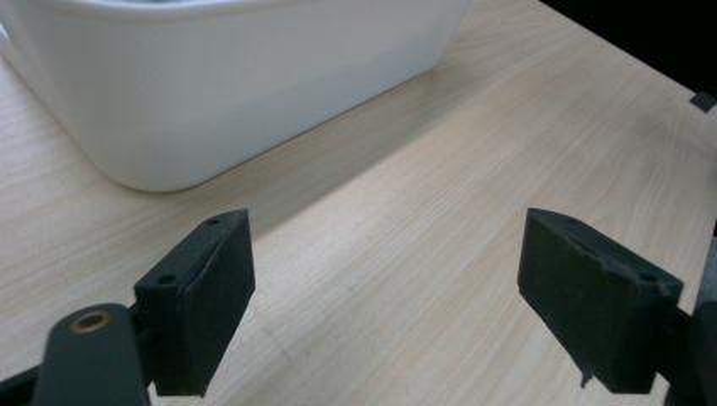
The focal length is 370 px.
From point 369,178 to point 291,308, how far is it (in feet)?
0.293

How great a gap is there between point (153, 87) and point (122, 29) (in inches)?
0.88

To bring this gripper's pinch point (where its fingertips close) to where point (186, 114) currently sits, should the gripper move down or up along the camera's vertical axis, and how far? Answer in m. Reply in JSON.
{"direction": "up", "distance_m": 0.041}

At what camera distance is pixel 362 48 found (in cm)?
18.7

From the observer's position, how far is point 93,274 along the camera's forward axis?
146 millimetres

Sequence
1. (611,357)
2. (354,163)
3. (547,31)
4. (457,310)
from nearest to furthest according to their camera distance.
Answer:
(611,357) → (457,310) → (354,163) → (547,31)

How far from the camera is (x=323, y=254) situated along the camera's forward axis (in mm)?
178

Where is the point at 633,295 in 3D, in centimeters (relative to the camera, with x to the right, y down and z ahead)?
(4.7, 1.6, 6.2)

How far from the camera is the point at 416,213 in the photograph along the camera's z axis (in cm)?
20.8

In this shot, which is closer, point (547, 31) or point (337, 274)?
point (337, 274)

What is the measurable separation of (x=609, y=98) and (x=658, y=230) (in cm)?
16.3

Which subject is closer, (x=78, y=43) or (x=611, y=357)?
(x=611, y=357)

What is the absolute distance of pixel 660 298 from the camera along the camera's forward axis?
6.2 cm

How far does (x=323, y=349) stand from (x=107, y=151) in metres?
0.119

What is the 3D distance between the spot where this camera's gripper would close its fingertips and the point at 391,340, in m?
0.072

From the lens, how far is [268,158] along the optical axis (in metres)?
0.204

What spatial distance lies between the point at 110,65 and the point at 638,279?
14.3 cm

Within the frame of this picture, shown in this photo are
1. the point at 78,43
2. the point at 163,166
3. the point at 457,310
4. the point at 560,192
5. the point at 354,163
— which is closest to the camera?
the point at 78,43

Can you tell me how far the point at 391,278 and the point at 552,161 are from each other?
0.170 m

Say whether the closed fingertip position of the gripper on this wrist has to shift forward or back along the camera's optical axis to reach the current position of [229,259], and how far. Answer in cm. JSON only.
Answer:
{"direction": "back", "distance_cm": 3.1}

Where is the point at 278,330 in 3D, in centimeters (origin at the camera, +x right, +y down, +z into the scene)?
(-3.3, 5.3, 15.2)

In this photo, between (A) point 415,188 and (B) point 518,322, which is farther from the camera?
(A) point 415,188

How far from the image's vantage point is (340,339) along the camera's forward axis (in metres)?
0.157

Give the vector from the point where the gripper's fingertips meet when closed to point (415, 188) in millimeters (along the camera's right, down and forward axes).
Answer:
(24, -16, 105)

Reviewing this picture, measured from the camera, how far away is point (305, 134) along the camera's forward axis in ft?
0.726

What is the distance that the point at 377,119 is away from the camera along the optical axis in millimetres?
248

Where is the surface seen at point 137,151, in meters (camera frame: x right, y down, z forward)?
(-0.087, -0.020, 0.144)
